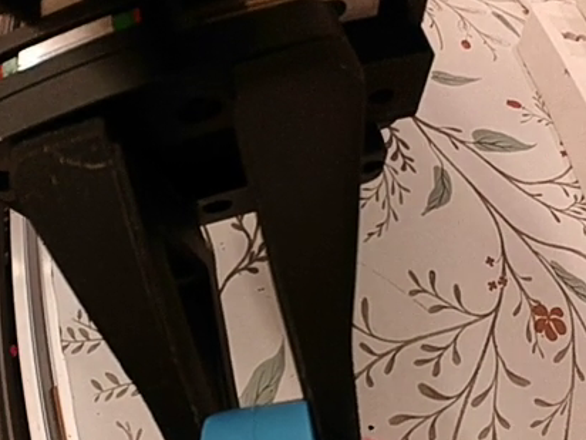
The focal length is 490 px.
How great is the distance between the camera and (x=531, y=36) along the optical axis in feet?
0.753

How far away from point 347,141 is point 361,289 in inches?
4.61

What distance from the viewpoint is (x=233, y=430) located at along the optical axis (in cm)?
6.5

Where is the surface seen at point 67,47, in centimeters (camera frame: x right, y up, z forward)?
(-3.9, 3.1, 7.6)

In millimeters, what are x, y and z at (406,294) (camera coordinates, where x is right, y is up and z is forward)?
(43, -27, 179)

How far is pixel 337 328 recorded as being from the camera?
0.075 metres

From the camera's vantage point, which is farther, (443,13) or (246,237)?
(443,13)

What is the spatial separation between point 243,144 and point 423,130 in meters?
0.167

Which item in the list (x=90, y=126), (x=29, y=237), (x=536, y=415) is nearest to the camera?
(x=90, y=126)

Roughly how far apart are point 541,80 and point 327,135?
0.685 feet

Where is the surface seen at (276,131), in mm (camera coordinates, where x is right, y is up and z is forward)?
(-2, 13, 71)

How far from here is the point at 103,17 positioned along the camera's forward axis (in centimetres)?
7.8

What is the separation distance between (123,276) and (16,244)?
173mm

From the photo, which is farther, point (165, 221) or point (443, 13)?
point (443, 13)

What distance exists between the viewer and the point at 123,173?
70 mm

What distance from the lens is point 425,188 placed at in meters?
0.203

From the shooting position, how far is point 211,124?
0.283ft

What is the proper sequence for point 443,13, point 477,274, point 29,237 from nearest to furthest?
point 477,274 → point 29,237 → point 443,13

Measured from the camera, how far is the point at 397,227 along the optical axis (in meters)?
0.194

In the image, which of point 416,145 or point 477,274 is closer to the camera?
point 477,274

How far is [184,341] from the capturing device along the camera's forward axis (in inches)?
3.02

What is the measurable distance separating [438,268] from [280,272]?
12.5 cm

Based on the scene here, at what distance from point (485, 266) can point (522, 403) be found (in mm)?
56
